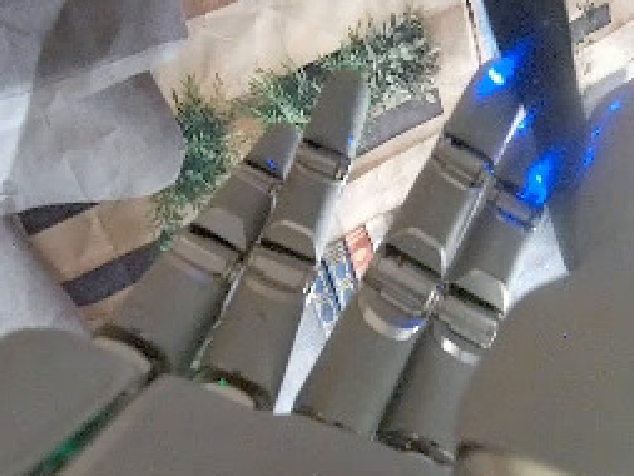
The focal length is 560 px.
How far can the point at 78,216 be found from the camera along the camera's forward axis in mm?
560

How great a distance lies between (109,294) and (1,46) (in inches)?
8.79

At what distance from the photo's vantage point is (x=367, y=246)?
2.252 ft

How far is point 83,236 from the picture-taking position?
0.565 m

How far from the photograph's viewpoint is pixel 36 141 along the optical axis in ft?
1.782

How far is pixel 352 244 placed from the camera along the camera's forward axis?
67.8 cm

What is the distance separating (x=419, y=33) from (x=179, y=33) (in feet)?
0.934

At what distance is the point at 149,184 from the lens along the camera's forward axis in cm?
56.0

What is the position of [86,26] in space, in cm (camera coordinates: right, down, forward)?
(-20.4, -17.3, 53.4)

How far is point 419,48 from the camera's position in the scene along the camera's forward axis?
26.61 inches

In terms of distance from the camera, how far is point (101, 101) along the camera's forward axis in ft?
1.784

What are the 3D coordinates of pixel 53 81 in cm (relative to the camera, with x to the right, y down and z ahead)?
(-23.5, -12.9, 53.8)

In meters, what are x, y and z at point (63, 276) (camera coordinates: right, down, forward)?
(-0.245, 0.037, 0.569)

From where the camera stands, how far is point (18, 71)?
530mm

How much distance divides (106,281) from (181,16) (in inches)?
9.78
